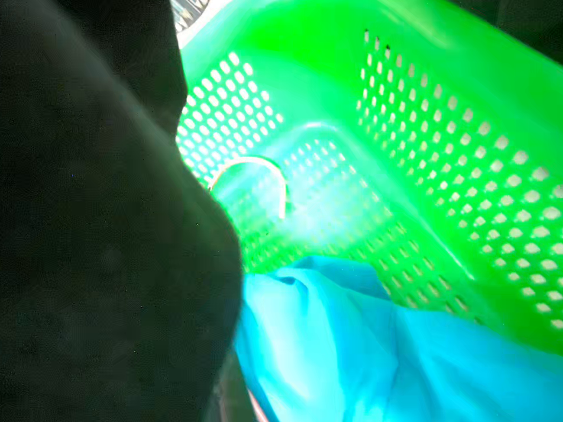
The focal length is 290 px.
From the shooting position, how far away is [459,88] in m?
0.143

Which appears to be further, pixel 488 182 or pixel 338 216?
pixel 338 216

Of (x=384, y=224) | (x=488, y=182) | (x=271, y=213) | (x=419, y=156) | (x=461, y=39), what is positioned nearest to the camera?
(x=461, y=39)

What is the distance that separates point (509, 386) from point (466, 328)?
2.4 centimetres

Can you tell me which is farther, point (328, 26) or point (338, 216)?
point (338, 216)

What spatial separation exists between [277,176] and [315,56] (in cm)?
8.3

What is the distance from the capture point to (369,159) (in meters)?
0.210

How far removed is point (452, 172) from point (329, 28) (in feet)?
0.329

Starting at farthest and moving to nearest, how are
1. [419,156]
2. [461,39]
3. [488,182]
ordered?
[419,156]
[488,182]
[461,39]

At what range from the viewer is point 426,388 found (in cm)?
15.3

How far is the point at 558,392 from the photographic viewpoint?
0.150 metres

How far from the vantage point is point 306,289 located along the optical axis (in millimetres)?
156

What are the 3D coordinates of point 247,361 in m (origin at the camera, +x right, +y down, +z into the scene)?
(-0.019, 0.072, 0.153)

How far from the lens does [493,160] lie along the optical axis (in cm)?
15.4

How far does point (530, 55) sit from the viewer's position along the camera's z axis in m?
0.123

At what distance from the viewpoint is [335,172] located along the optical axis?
0.720 feet

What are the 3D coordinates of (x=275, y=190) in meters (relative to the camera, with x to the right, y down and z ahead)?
(-0.007, -0.015, 0.231)

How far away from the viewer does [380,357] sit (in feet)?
0.511

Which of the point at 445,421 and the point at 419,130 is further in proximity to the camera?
the point at 419,130

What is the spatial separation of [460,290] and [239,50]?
7.34 inches

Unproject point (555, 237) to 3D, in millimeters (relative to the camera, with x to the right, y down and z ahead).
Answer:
(114, 10, 151)

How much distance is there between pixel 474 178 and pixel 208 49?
161mm

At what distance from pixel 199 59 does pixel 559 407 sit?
23.3 centimetres
